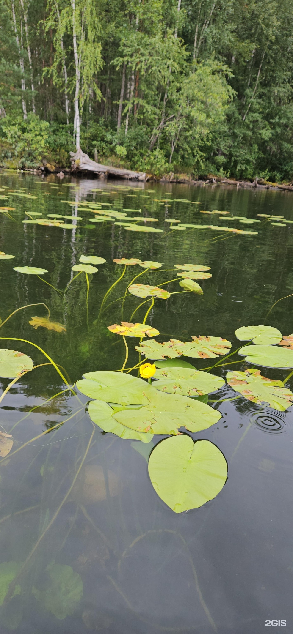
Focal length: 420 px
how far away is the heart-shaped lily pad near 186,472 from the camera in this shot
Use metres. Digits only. 1.008
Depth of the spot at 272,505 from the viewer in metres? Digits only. 0.995
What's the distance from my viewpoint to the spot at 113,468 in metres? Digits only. 1.020
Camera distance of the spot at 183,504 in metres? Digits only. 0.974
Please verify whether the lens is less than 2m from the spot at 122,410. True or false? True
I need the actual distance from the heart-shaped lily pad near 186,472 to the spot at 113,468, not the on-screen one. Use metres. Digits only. 0.178
